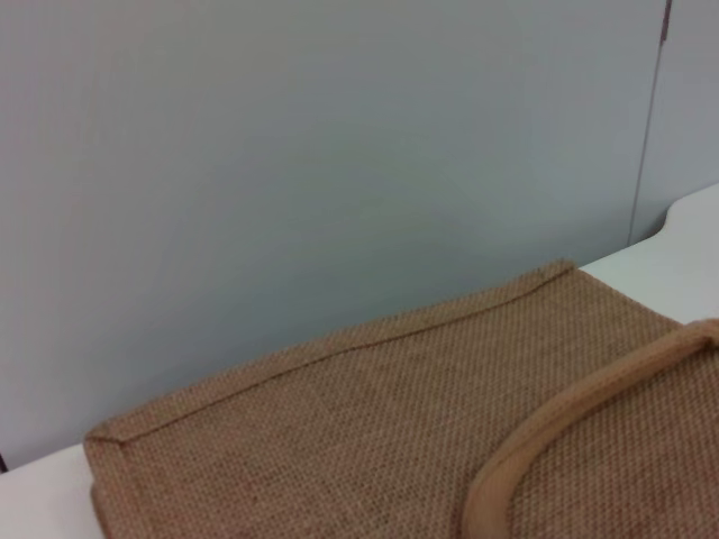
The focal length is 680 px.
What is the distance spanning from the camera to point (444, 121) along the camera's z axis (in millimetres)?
333

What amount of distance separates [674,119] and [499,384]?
24.0 centimetres

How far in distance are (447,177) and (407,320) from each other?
3.08 inches

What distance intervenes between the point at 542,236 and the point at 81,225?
258 mm

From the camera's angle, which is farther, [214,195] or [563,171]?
[563,171]

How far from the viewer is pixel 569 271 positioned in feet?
1.165

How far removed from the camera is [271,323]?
327 mm

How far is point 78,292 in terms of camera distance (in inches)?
10.72

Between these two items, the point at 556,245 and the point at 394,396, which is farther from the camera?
the point at 556,245

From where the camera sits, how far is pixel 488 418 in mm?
275

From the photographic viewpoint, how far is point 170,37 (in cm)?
25.1

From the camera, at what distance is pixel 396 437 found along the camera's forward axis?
0.877ft

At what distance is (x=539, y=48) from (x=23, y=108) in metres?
0.241

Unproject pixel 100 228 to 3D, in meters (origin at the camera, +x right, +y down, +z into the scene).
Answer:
(-0.097, -0.017, 0.266)

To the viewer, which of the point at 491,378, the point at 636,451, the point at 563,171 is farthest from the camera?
the point at 563,171

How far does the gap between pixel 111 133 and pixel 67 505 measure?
14.4 centimetres

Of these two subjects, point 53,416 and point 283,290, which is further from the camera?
point 283,290

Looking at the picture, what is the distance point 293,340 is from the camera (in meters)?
0.338

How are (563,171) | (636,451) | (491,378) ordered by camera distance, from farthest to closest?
(563,171) > (491,378) > (636,451)

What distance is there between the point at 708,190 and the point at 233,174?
348mm

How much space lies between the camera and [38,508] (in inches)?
10.48

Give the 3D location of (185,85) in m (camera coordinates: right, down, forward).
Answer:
(-0.063, -0.071, 0.261)

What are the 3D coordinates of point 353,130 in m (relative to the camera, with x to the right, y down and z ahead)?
(0.001, -0.064, 0.307)
